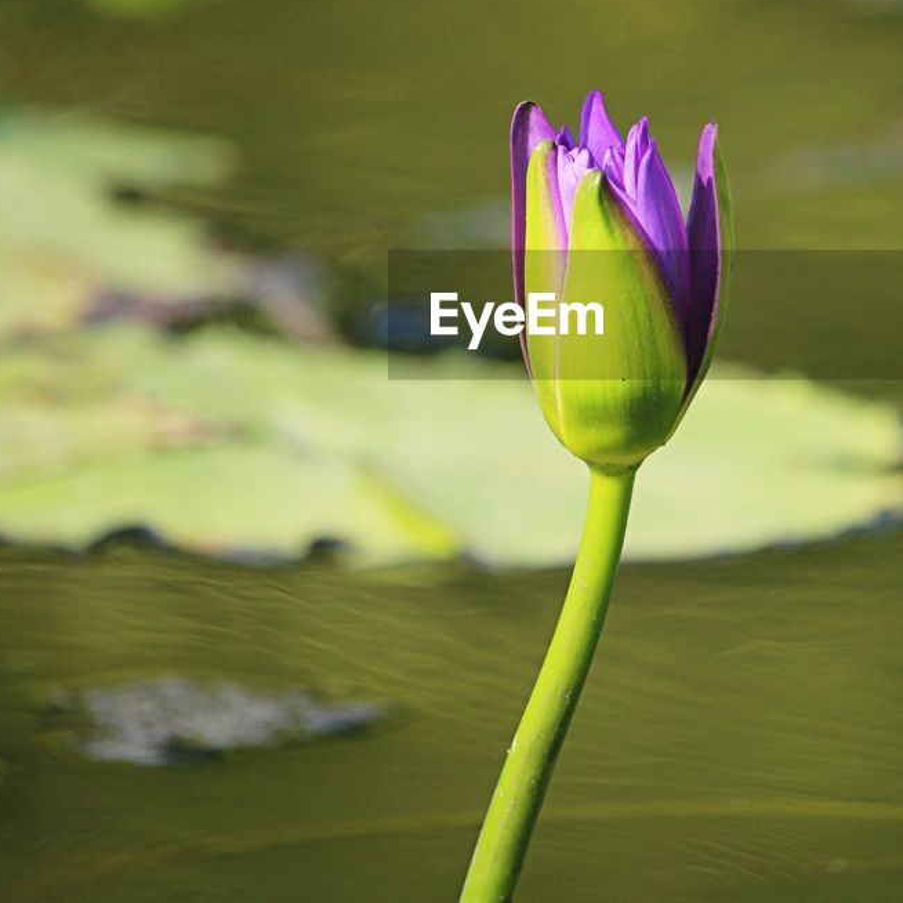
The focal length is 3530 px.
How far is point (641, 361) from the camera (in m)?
0.688
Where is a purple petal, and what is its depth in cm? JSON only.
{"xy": [703, 254], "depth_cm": 69.0}
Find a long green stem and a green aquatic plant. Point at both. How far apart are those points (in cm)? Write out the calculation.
Long green stem: at (551, 696), depth ≈ 68.5 cm
Green aquatic plant: at (604, 384), depth ≈ 68.9 cm
Offset in the image plane ≈ 6.2 cm
Depth offset = 68.9 − 68.5 = 0.4 cm
Distance = √(offset in the image plane² + depth offset²) = √(6.2² + 0.4²) = 6.2 cm
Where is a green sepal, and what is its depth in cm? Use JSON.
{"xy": [543, 267], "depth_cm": 68.7}
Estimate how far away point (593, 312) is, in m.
0.682
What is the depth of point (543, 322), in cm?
69.3
